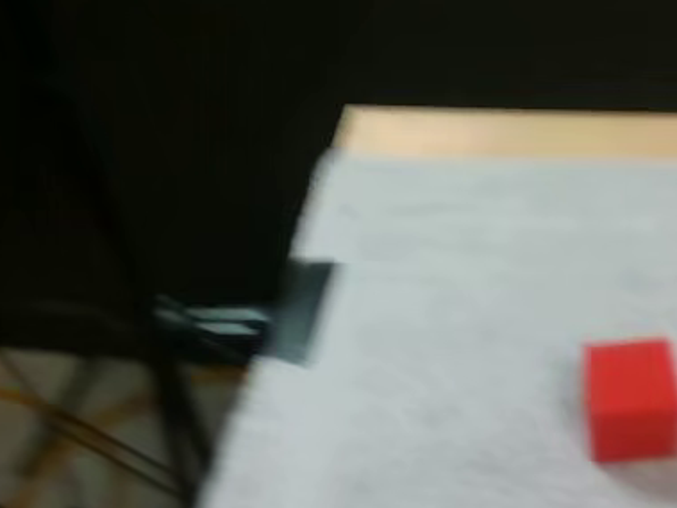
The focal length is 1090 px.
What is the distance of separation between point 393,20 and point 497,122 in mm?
311

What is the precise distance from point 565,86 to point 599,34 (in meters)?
0.061

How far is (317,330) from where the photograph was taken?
51.5 centimetres

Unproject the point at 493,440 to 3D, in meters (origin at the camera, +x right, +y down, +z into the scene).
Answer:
(0.066, 0.080, 0.461)

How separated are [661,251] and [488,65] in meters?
0.408

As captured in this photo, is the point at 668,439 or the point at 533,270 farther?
the point at 533,270

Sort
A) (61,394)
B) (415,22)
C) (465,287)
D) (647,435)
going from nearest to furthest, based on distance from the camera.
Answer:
(647,435), (465,287), (415,22), (61,394)

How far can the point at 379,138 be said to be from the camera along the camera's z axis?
1.995ft

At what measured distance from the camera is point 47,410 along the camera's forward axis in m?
1.493

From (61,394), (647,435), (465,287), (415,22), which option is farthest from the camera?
(61,394)

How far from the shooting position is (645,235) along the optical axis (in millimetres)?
532

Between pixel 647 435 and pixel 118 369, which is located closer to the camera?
pixel 647 435

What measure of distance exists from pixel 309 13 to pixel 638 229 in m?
0.459

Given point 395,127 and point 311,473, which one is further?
point 395,127

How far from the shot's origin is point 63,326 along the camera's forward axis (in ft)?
4.748

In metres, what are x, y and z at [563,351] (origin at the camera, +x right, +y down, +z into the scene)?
(0.103, 0.044, 0.489)

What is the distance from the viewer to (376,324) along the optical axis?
0.515 metres

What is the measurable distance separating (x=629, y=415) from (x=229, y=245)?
0.795 m

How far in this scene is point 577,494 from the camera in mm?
438

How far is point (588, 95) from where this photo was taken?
89.3cm

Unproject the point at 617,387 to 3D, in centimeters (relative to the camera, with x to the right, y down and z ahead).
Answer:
(11.2, 5.3, 42.8)

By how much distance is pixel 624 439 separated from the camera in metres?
0.434

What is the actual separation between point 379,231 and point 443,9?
0.365 metres
